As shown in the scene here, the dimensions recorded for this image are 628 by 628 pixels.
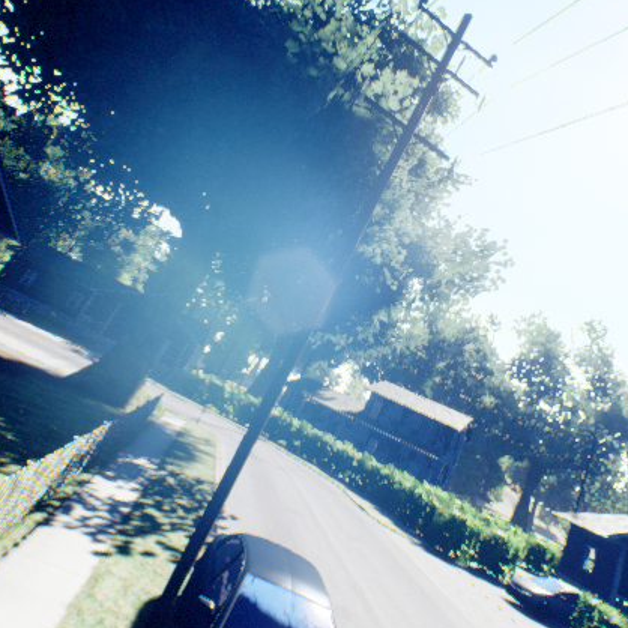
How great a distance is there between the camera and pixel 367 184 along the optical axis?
20.0m

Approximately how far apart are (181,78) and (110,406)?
47.3ft

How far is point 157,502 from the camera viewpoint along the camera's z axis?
43.5 ft

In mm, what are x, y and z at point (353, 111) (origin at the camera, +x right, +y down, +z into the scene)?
(1622, -8125, 18236)

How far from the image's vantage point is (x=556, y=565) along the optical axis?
39172 mm

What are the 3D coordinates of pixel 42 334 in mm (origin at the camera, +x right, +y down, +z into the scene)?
(-18969, 1007, 37869)

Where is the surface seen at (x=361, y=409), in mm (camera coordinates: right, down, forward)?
(5981, 10766, 58328)

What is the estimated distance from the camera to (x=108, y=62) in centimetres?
1516

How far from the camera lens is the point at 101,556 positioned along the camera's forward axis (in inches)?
365

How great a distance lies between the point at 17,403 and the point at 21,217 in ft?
177

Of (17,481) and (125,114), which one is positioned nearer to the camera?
(17,481)

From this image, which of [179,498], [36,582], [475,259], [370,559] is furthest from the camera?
[475,259]

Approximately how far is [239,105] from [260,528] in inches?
578

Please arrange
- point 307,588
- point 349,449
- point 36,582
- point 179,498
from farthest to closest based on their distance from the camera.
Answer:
point 349,449
point 179,498
point 36,582
point 307,588

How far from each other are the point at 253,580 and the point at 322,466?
3320 centimetres

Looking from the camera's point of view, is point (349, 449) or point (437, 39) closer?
point (437, 39)

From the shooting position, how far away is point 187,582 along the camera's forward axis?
8.86 m

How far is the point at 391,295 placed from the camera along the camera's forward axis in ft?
98.7

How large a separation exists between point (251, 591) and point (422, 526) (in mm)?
23964

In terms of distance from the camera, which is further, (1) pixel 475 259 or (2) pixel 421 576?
(1) pixel 475 259

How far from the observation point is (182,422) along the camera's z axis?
90.6ft

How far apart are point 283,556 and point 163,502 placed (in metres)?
6.59

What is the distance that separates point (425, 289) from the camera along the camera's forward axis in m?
27.2
